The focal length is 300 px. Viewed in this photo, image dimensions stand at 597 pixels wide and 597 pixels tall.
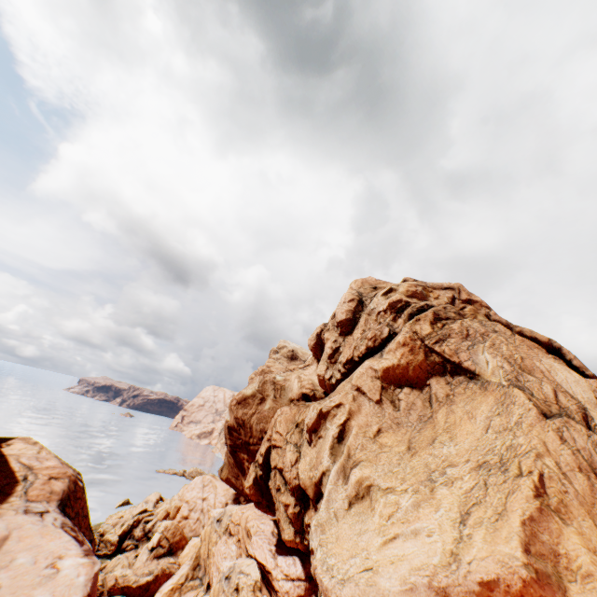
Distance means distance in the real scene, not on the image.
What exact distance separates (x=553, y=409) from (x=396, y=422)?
9.10 meters

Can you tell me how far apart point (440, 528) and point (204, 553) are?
112 feet

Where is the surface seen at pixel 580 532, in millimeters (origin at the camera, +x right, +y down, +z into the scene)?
(11536, 9553, 12203)

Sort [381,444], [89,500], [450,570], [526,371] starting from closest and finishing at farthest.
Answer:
[450,570], [381,444], [526,371], [89,500]

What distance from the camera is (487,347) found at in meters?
21.2

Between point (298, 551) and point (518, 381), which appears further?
point (298, 551)

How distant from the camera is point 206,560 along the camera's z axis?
111 feet

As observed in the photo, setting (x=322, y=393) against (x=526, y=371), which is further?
(x=322, y=393)

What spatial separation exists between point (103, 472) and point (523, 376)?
86333 mm

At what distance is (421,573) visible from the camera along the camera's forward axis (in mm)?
11219

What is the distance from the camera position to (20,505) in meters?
16.6

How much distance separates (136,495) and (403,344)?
68228mm

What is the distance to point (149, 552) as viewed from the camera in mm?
35656

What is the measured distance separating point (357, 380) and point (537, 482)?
9987 millimetres

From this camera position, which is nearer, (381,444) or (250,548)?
(381,444)

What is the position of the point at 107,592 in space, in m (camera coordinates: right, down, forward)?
(-19.46, 30.02, 30.45)

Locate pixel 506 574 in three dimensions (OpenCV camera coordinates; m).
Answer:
(7.26, 9.60, 10.40)

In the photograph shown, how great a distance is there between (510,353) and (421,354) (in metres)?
6.50

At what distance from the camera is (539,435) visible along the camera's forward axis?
15180 millimetres

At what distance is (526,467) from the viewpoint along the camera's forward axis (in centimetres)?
1375

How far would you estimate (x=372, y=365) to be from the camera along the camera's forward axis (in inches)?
814

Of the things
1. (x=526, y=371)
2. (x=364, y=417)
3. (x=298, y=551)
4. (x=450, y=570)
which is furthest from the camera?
(x=298, y=551)

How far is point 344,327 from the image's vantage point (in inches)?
992
